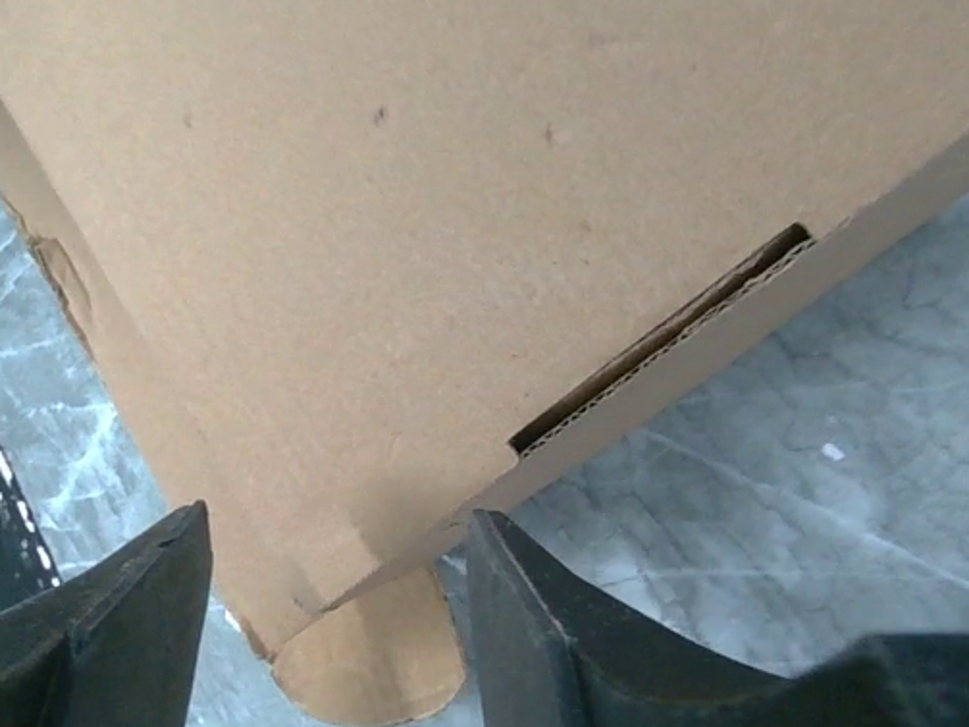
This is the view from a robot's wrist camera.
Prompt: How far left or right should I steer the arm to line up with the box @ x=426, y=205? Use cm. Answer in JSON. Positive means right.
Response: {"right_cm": 1.6}

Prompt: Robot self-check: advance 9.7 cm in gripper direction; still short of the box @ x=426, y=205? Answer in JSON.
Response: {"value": false}

